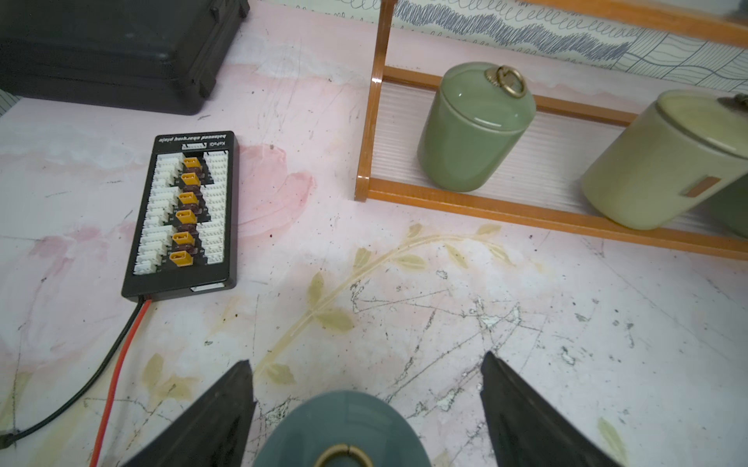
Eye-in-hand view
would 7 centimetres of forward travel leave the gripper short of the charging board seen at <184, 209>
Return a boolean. true
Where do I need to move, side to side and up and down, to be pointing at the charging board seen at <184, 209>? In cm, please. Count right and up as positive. -14.6, 0.6
